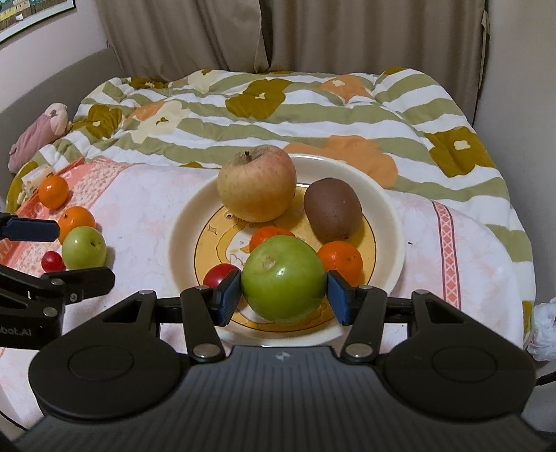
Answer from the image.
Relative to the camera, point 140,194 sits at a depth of 32 cm.
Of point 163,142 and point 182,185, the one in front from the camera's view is point 182,185.
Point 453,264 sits 20 cm from the camera.
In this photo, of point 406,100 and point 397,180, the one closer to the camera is point 397,180.
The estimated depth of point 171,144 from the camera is 79 cm.
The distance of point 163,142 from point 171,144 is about 4 cm.
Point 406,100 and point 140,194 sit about 88 cm from each other.
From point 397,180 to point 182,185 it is 45 cm.
